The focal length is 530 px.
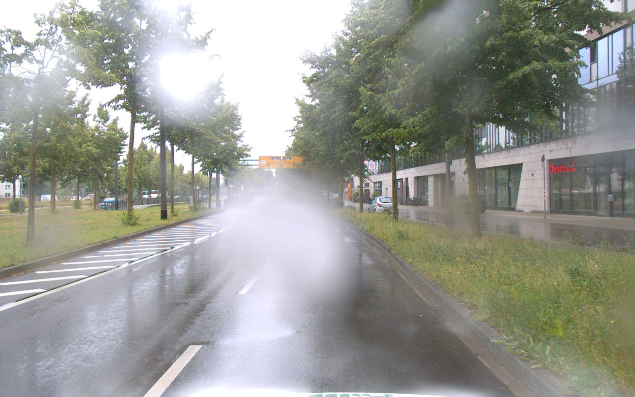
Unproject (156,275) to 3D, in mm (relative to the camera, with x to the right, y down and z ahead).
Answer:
(-3295, 1517, 10572)

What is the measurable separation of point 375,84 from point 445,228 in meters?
9.52

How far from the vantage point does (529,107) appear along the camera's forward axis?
1209cm

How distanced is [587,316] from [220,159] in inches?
1913

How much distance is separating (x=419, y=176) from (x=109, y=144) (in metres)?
38.0

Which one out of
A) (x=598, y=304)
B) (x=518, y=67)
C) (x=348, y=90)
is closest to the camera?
(x=598, y=304)

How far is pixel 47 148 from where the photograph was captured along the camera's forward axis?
144 ft

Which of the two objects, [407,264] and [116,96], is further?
[116,96]

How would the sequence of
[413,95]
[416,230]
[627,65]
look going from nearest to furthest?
[413,95] → [416,230] → [627,65]

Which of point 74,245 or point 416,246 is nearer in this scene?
point 416,246

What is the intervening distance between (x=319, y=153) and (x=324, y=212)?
1032cm

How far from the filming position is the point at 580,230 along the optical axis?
32.0ft

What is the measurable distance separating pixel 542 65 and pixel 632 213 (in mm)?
20125

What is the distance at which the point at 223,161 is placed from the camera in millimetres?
51935

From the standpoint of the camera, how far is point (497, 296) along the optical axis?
6.13 m

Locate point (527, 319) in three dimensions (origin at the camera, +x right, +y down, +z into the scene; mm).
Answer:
(1875, 1088, 4904)

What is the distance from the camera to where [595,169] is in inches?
1240

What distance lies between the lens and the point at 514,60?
12272mm

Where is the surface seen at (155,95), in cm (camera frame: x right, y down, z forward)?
(-808, -460, 2584)

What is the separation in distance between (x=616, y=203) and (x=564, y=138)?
16.3 feet

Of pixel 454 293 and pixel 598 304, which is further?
pixel 454 293

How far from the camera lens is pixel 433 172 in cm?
6339

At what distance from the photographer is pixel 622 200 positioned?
29.0m
